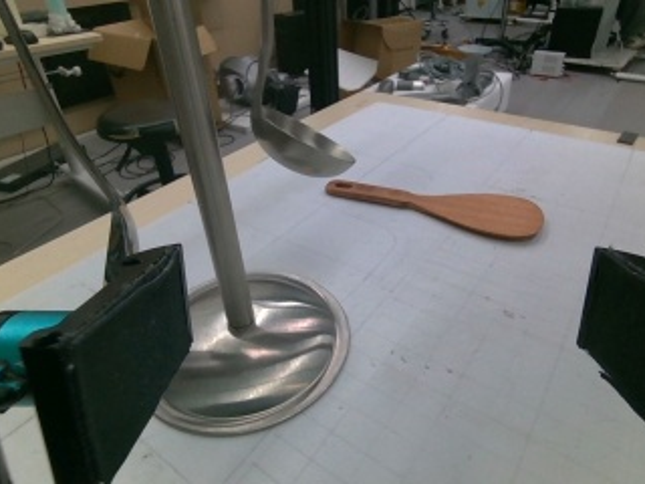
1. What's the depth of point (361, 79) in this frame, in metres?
2.601 m
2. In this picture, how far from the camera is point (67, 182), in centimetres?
197.9 cm
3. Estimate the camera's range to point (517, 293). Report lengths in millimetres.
337 mm
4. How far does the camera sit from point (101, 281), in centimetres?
37.8 cm
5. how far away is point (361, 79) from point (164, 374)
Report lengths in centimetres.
272.2 cm
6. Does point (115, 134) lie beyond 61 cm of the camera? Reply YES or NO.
YES
